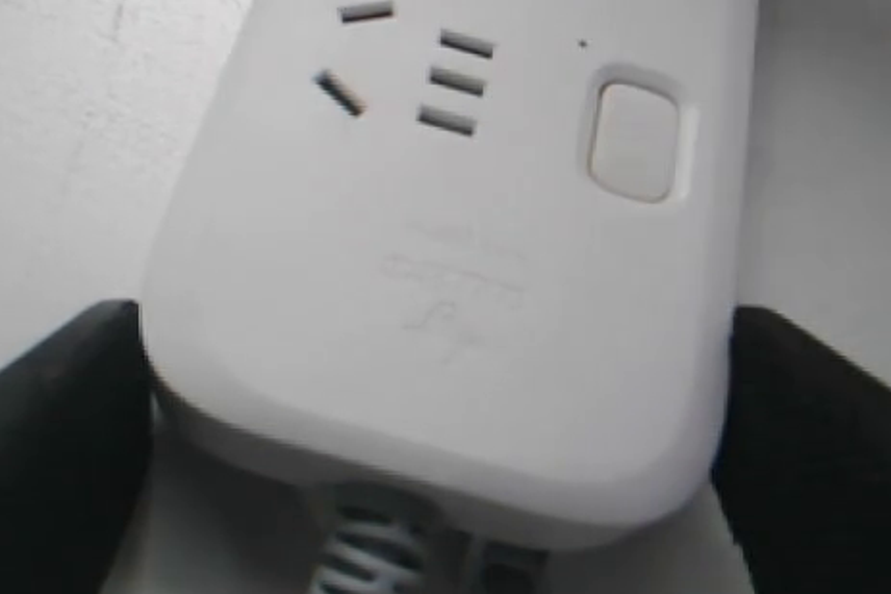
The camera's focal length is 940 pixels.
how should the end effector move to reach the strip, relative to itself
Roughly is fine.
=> right 0 cm, then up 3 cm, then back 0 cm
